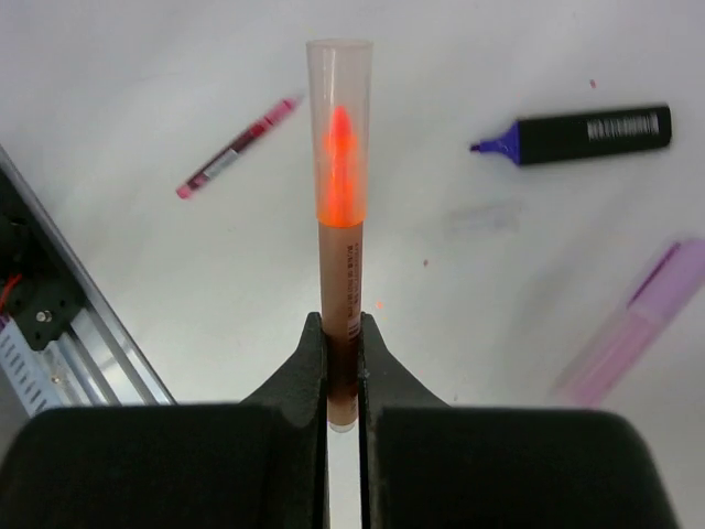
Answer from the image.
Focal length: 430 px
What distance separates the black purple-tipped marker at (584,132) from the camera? 22.6 cm
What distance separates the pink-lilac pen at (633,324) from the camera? 21.4 cm
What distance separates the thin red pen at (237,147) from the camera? 31.6 cm
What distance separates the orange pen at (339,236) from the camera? 11.5 cm
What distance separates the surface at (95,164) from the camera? 37.4 cm
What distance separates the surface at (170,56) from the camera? 35.1 cm
